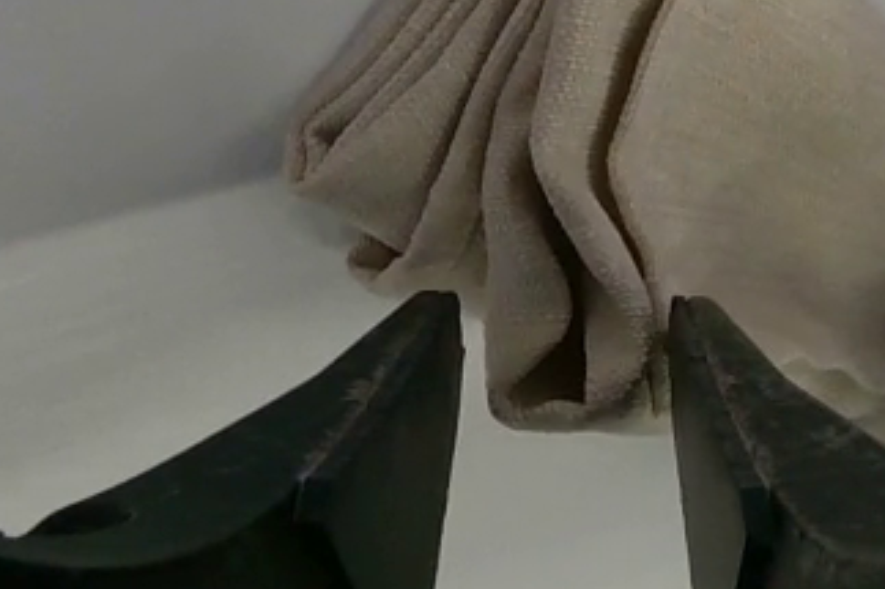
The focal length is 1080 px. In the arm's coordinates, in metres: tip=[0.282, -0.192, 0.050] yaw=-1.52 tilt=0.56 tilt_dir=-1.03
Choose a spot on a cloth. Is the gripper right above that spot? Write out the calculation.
Cloth: at (612, 105)
Where the gripper would land: (518, 255)
Offset right in the picture ≈ 0.020 m
Offset up in the picture ≈ 0.016 m
Picture right, in the arm's axes = (cos(yaw), sin(yaw)) = (cos(-1.52), sin(-1.52)) = (0.051, -0.999)
Picture up, in the arm's axes = (-sin(yaw), cos(yaw)) = (0.999, 0.051)
Move = offset right × picture right + offset up × picture up = 0.020 × (0.051, -0.999) + 0.016 × (0.999, 0.051) = (0.017, -0.019) m
New position = tip + move = (0.282, -0.192) + (0.017, -0.019) = (0.299, -0.211) m
Distance to move = √(0.017² + (-0.019)²) = 0.025 m
Lined up (within 0.02 m)? 0.025 ≥ 0.02, so no
